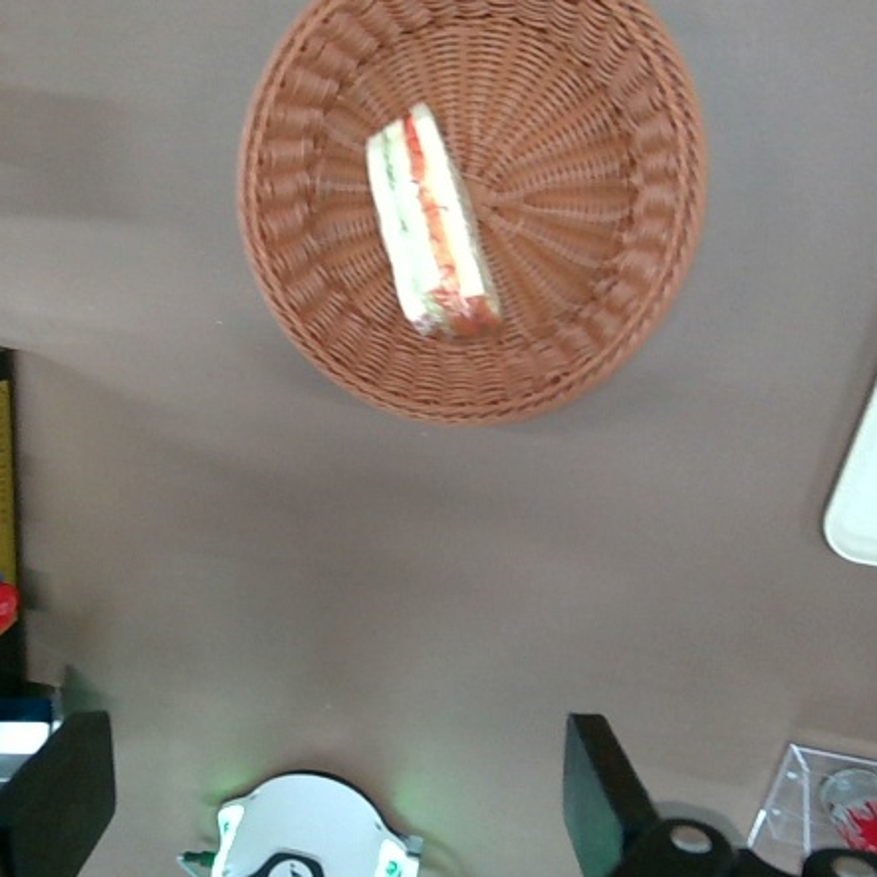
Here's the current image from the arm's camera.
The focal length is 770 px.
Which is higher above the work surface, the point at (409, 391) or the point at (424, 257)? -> the point at (424, 257)
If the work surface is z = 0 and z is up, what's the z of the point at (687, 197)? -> 4.9 cm
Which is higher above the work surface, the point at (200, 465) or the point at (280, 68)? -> the point at (280, 68)
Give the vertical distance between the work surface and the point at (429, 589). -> 0.0 cm
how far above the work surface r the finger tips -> 43.9 cm
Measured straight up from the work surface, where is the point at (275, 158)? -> 3.8 cm
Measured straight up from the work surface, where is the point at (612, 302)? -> 2.5 cm
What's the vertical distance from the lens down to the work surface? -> 56.9 cm
